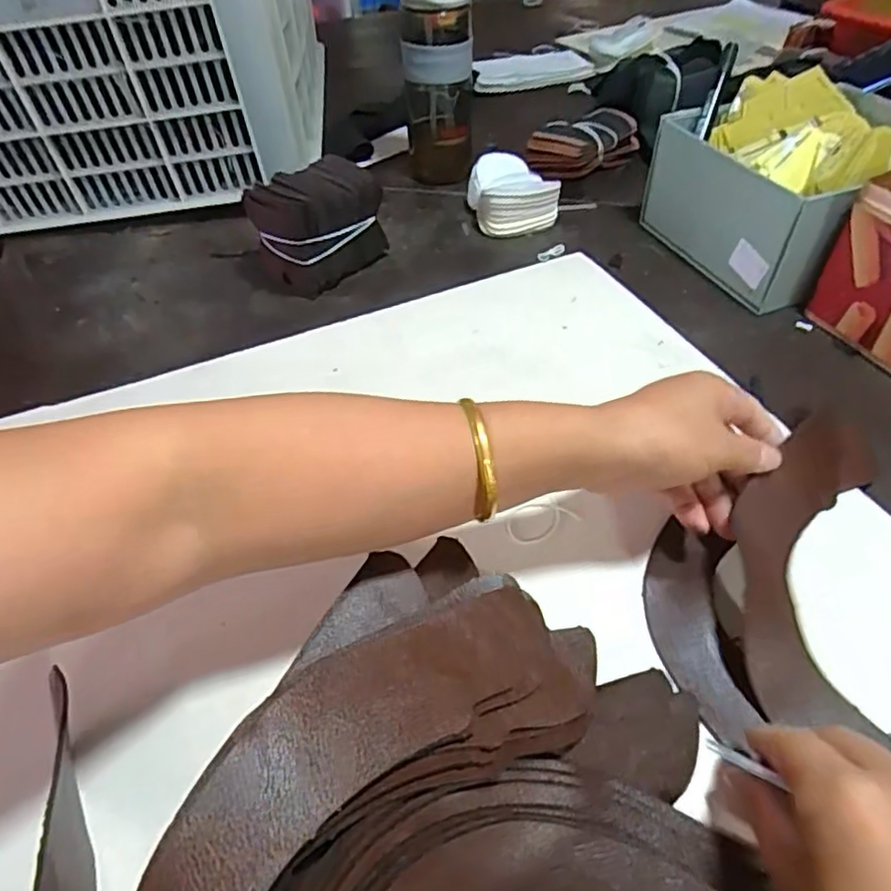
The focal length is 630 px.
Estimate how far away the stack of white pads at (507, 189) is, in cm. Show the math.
Endpoints: (466, 193), (560, 193)
Physical span ≈ 10.3 cm
Span in the image = 560 - 466 = 94 px
Depth = focal length * physical span / span in the image = 630 * 10.3 / 94 = 69.0 cm
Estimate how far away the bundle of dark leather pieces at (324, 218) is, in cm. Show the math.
Endpoints: (258, 239), (382, 192)
Physical span ≈ 13.0 cm
Span in the image = sqrt((382 - 258)^2 + (239 - 192)^2) = 133 px
Depth = focal length * physical span / span in the image = 630 * 13.0 / 133 = 61.6 cm
